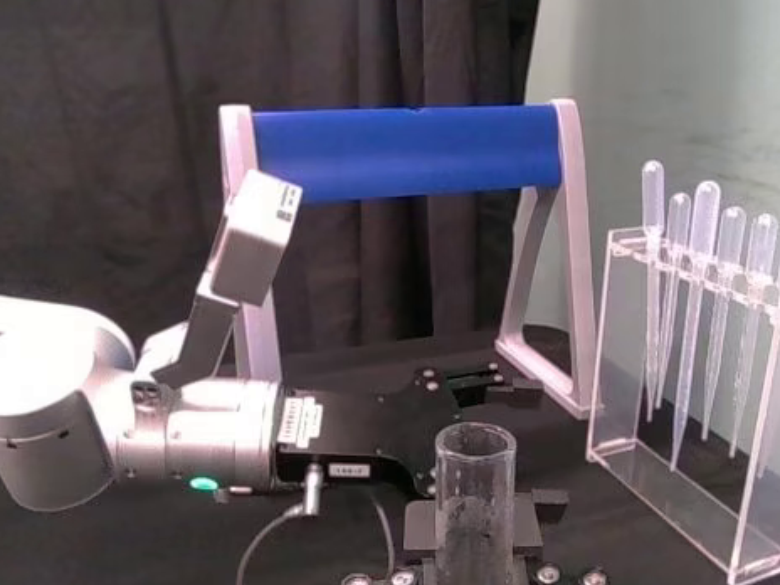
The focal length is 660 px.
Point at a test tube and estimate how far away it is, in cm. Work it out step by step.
Position in the image: (466, 520)
Endpoints: (437, 537), (511, 537)
Span in pixels = 511 - 437 = 74 px
Real span ≈ 1.6 cm
Depth = focal length × real span / span in pixels = 660 × 1.6 / 74 = 14.3 cm
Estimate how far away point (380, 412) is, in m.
0.355
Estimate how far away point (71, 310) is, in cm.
36.9
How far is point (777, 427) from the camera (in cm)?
37.7
